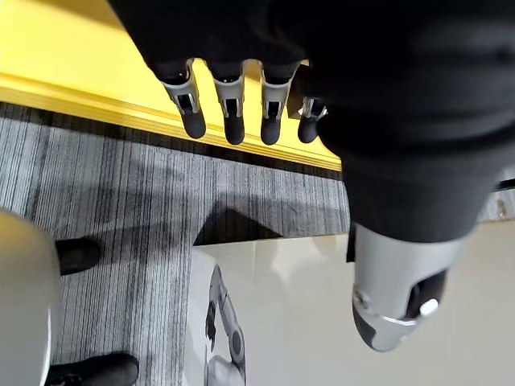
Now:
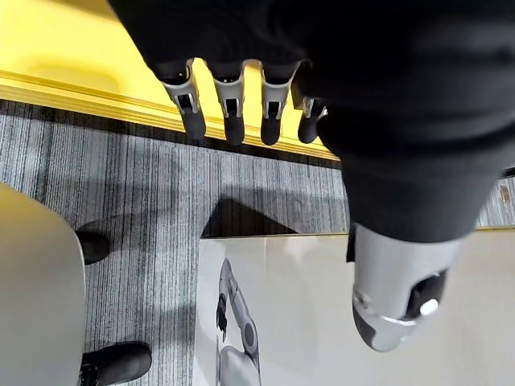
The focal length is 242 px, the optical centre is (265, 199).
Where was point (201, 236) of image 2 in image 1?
[194, 243]
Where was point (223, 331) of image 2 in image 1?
[211, 340]
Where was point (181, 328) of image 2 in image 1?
[171, 338]
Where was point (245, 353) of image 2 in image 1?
[232, 362]
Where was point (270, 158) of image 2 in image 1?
[266, 167]
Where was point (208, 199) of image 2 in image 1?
[202, 205]
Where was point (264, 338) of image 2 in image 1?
[252, 346]
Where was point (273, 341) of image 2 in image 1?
[262, 348]
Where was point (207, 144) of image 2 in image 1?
[202, 151]
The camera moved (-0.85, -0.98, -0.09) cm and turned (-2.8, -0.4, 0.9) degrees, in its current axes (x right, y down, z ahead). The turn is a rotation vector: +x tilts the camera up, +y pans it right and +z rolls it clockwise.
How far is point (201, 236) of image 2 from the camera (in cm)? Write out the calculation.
Match in image 1: (194, 243)
Lens distortion: small
Corrected for the turn = (194, 243) rotated by (2.8, 0.4, -0.9) degrees = (197, 232)
Shift in x = 197 − 201 = -4 px, too small to triangulate
Estimated depth ≈ 56.3 cm
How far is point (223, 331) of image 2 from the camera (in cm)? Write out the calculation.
Match in image 1: (211, 340)
Lens distortion: small
Corrected for the turn = (211, 340) rotated by (2.8, 0.4, -0.9) degrees = (216, 325)
Shift in x = 216 − 223 = -7 px, too small to triangulate
Estimated depth ≈ 38.2 cm
